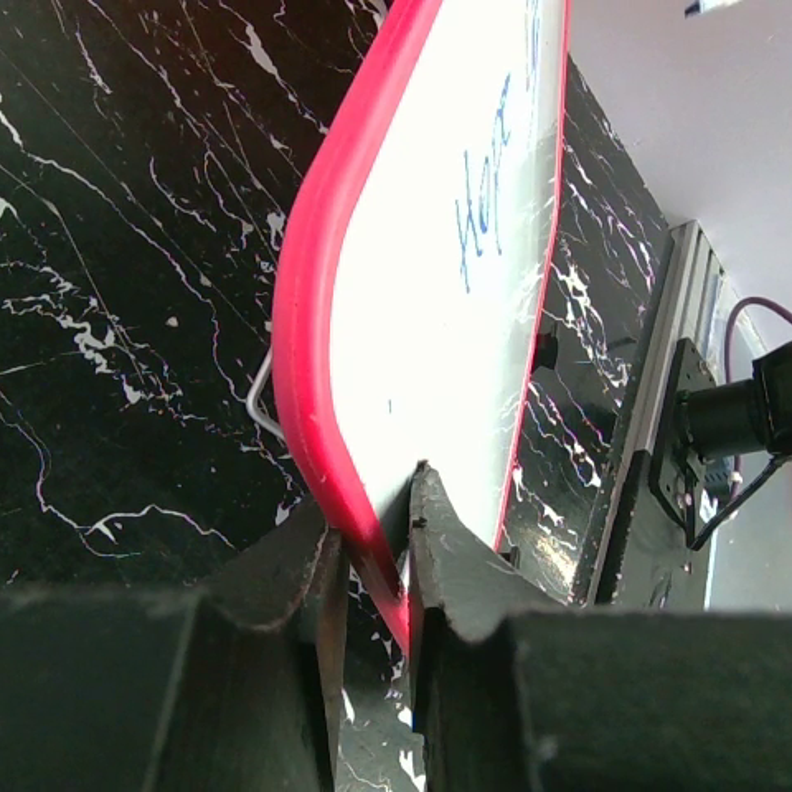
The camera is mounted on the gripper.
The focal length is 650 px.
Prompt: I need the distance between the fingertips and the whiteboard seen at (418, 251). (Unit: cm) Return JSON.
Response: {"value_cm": 5.5}

